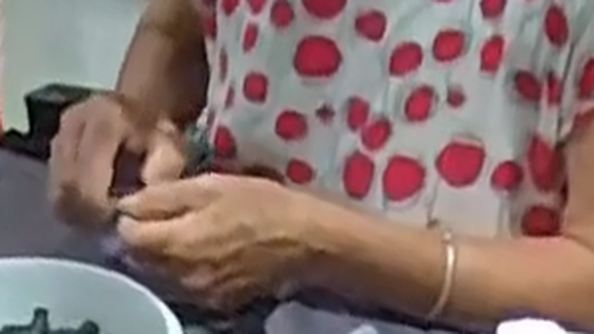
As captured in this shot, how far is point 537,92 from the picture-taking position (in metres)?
0.75

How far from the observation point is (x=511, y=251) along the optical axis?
75.5 cm

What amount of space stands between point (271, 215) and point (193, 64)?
0.24m

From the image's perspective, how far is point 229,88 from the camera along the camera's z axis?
0.88 m

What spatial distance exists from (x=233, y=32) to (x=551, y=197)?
240 mm

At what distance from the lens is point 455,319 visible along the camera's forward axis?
0.76m

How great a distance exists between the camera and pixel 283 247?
0.72 metres

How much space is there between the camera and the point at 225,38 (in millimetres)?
880

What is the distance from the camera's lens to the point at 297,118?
0.81m

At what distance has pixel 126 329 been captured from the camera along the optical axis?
66.1 centimetres

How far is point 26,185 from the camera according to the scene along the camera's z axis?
2.983 feet

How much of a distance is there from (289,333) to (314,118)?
147 mm

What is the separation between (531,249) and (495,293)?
0.03m

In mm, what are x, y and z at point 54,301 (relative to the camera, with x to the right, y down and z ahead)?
(-124, 69, 670)

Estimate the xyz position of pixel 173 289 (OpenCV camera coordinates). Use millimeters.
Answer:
(-71, 71, 752)

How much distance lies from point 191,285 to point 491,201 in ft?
0.62

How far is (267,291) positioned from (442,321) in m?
0.10

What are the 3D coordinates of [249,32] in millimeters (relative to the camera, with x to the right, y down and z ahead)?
(-31, -86, 846)
